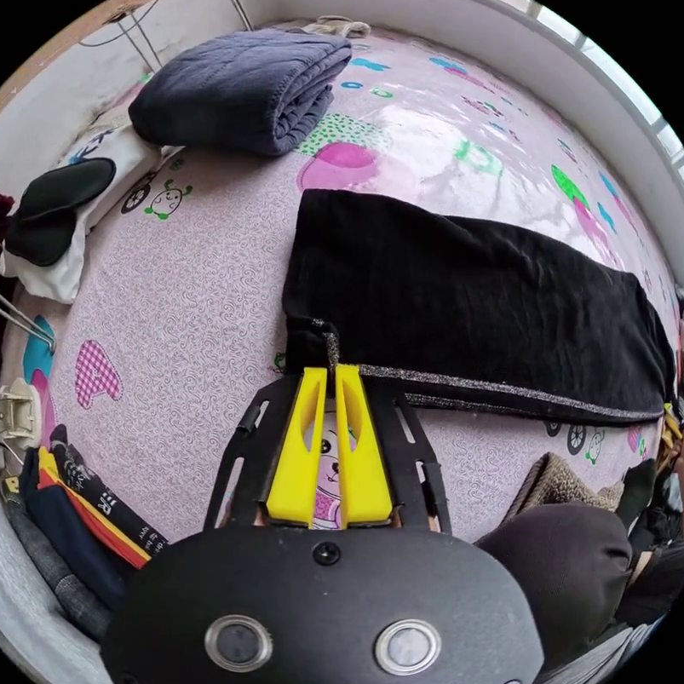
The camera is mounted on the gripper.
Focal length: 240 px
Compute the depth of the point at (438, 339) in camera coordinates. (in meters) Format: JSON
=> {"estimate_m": 0.229}
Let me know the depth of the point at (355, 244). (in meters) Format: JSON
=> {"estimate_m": 0.234}
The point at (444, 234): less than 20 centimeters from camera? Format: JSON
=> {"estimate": false}
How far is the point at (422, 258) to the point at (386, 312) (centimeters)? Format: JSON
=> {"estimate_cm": 7.5}
